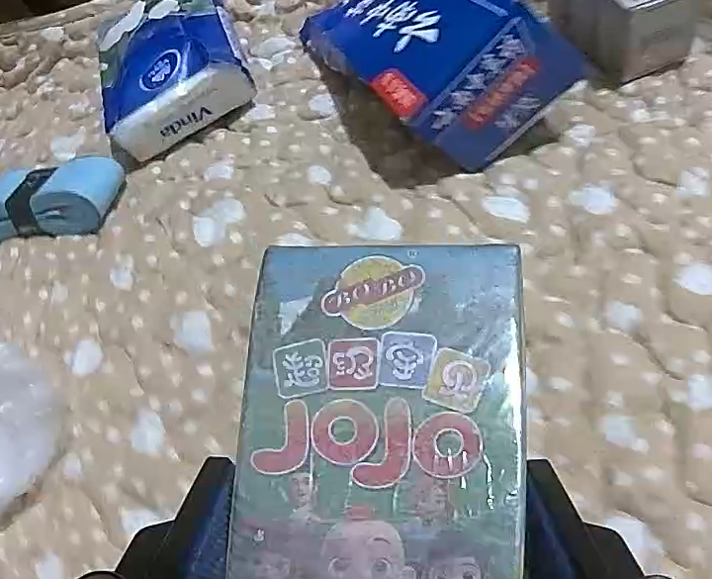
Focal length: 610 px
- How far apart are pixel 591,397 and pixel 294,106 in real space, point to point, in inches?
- Estimated: 5.7 in.
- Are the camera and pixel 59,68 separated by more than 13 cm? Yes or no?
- Yes.
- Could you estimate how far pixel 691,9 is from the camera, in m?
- Its depth is about 0.166 m.
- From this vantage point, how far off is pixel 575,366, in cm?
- Approximately 13.9 cm.
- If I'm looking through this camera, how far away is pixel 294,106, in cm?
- 21.5 cm or so.
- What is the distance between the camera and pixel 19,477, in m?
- Somewhere near 0.156 m.
